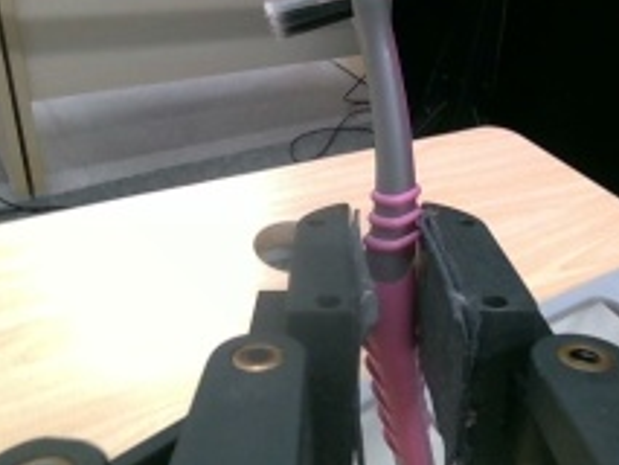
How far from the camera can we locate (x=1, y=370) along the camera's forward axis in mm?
286

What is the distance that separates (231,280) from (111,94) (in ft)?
4.96

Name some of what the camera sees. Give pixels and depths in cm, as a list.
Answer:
- toothbrush (385, 219): 9.7 cm

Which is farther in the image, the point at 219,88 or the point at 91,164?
the point at 219,88

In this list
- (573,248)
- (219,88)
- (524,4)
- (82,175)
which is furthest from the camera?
(219,88)

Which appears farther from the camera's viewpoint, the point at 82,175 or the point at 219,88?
the point at 219,88

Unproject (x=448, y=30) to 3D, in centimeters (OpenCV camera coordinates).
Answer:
(31.1, -45.1, 138.3)

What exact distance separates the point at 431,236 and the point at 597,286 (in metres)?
0.12

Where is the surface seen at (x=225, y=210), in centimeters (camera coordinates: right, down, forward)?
(-5.4, -1.4, 40.3)

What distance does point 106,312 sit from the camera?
32.1 centimetres

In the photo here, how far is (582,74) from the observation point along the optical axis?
125.8 cm

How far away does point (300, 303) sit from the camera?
7.8 cm

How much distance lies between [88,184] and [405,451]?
5.340 ft

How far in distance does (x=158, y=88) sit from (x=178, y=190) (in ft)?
4.81

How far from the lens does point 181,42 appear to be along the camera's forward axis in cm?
151.2

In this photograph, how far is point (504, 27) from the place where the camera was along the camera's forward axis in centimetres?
140.3

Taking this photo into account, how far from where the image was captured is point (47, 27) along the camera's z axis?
131.5 centimetres

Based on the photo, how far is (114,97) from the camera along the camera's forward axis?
1.73 m
